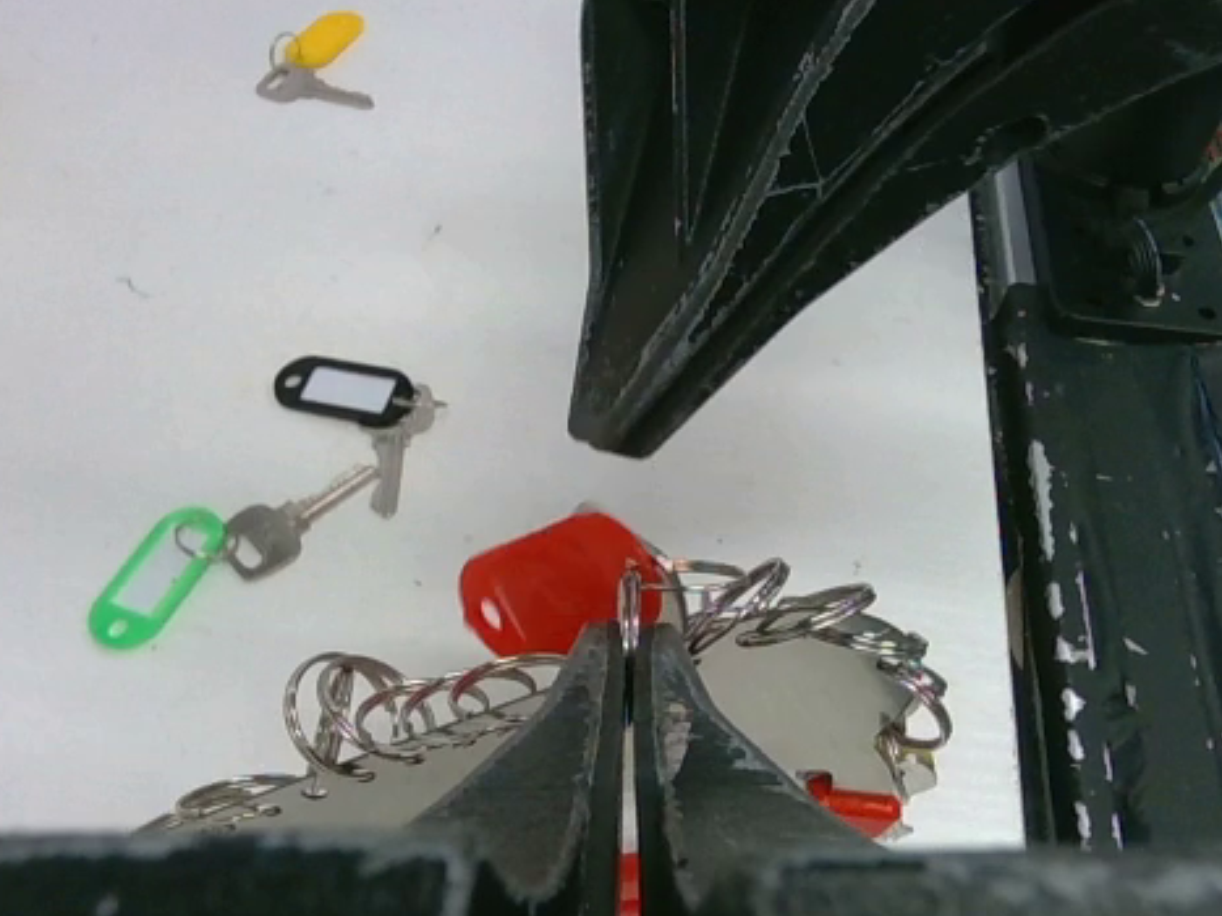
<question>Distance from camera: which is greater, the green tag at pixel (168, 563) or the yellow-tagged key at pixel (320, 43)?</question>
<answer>The more distant is the yellow-tagged key.</answer>
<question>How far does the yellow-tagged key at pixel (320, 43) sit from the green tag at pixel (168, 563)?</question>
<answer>Close to 28.2 centimetres.</answer>
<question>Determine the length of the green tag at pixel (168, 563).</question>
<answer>It measures roughly 4.8 centimetres.</answer>
